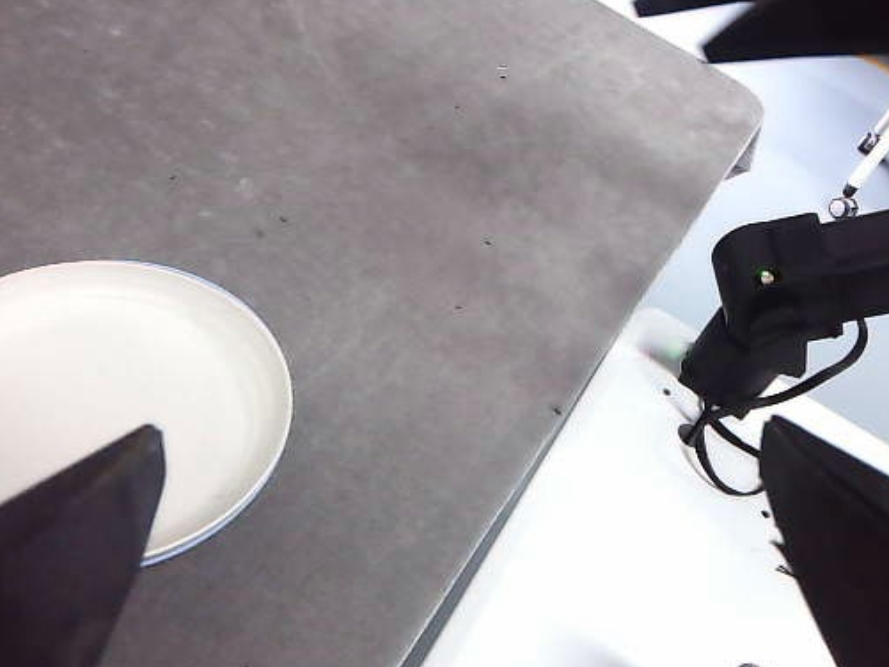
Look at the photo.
In this image, the black arm mount at <797, 275> sits on the gripper's right.
To reach the white plate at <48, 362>, the hand has to go left.
The black arm mount at <797, 275> lies ahead of the gripper tips, along the gripper axis, by 371 mm.
The axial distance from the jaws to the white plate is 314 mm.
